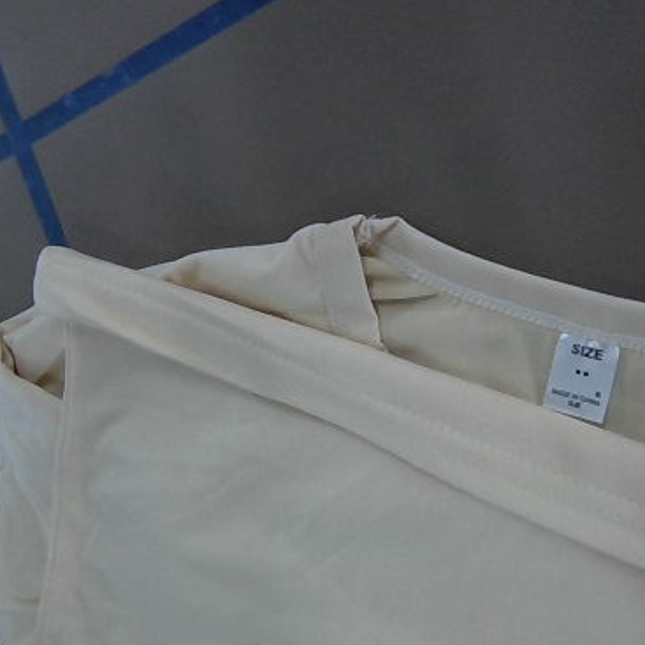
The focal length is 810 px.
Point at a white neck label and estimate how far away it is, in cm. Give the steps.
Pixel: (582, 376)
Edges: (571, 415), (590, 340)
Span in pixels = √((590 − 571)² + (415 − 340)²) = 77 px
Real span ≈ 2.6 cm
Distance from the camera = focal length × real span / span in pixels = 810 × 2.6 / 77 = 27.4 cm
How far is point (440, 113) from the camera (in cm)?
26.8
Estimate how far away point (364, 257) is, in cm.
28.4
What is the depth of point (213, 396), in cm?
31.5
